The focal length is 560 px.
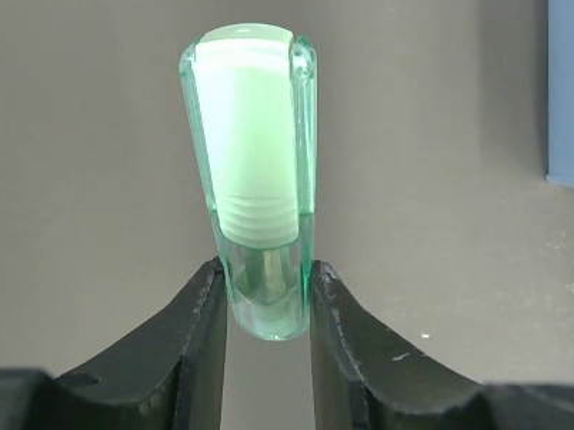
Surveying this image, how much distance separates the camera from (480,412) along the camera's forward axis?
3.4 centimetres

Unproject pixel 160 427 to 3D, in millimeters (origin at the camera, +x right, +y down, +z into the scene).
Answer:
(-14, 24, 62)

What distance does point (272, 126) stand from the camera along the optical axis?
0.368 ft

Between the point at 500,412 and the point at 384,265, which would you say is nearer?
the point at 500,412

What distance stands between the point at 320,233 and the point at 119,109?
15.2 centimetres

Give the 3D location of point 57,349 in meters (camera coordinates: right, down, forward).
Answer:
(-0.159, 0.093, 0.380)

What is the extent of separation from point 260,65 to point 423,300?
0.276m

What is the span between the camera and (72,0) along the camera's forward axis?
0.350 meters

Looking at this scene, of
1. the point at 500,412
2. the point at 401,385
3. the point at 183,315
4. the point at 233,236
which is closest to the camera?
the point at 500,412

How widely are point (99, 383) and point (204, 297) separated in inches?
1.75

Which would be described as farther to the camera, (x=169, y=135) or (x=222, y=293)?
(x=169, y=135)

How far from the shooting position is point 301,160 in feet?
0.394

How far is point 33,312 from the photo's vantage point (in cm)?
37.8

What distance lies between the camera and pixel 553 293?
1.138 ft

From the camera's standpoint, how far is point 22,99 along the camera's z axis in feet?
1.182

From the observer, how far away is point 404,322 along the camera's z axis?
0.356 m

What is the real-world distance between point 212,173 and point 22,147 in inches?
11.58

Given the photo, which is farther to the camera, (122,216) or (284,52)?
(122,216)

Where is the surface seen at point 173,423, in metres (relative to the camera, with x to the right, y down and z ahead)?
(-0.014, 0.026, 0.070)

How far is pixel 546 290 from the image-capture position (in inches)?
13.66

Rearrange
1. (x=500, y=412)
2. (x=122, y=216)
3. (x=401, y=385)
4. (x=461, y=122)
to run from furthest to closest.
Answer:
(x=122, y=216) > (x=461, y=122) > (x=401, y=385) > (x=500, y=412)

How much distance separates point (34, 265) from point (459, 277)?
0.280 m

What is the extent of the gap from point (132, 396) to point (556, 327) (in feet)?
1.125
